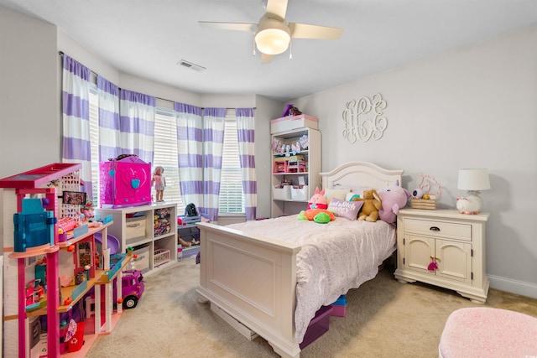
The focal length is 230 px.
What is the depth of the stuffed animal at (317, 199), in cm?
306.1
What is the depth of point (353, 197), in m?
2.939
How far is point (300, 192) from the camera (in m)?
3.838
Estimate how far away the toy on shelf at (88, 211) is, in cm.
178.4
